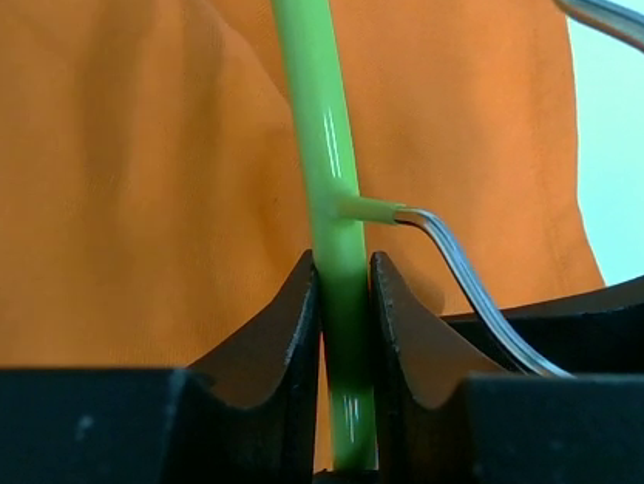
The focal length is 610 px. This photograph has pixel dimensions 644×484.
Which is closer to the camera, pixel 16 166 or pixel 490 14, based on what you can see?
pixel 16 166

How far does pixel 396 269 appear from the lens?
0.137 meters

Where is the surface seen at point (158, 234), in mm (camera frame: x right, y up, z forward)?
(-53, 3, 201)

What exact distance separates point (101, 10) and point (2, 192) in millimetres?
61

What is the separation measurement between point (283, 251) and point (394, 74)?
0.094m

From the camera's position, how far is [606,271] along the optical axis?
39.2 cm

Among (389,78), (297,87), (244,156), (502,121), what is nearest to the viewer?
(297,87)

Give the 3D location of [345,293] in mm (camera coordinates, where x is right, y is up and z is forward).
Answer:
(5, -11, 129)

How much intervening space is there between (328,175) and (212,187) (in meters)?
0.093

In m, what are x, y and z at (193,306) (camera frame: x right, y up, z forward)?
(-0.042, -0.021, 0.207)

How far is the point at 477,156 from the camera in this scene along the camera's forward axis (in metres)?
0.284

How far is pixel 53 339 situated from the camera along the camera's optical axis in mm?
189

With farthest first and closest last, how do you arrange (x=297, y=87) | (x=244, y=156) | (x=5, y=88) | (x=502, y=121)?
(x=502, y=121)
(x=244, y=156)
(x=5, y=88)
(x=297, y=87)

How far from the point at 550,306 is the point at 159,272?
0.123 m

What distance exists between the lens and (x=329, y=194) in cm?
12.6

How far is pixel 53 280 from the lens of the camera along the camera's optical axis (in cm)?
18.7

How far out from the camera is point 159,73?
0.194 m

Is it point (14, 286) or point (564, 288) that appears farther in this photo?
point (564, 288)

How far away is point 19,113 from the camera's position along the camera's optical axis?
6.95 inches

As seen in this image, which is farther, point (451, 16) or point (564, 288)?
point (564, 288)

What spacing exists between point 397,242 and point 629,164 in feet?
0.772

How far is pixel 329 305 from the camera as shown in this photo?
0.428 ft

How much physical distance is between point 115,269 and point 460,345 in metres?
0.134
